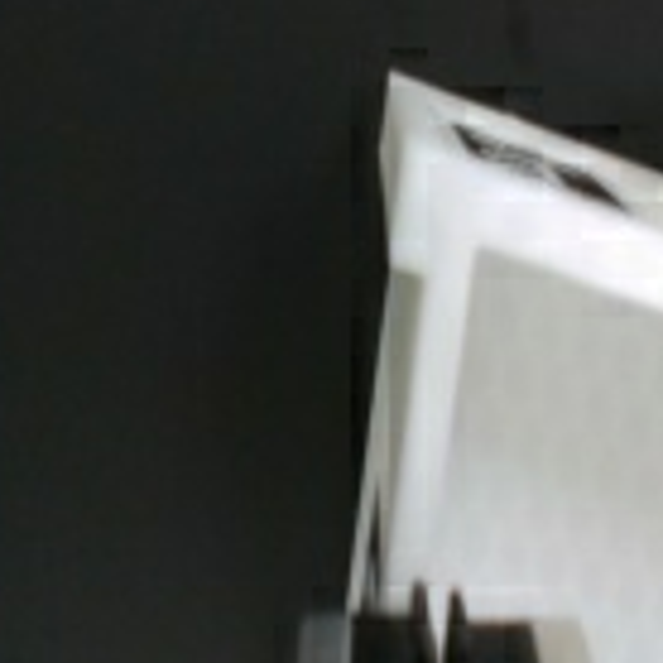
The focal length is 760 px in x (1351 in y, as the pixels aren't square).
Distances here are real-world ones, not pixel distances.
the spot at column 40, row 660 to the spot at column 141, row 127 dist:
2.1 inches.
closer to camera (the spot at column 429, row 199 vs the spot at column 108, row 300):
The spot at column 429, row 199.
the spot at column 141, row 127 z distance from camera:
4.7 inches.
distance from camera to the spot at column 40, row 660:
5.3 inches.
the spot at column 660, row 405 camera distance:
4.8 inches.
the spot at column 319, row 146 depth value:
4.7 inches.
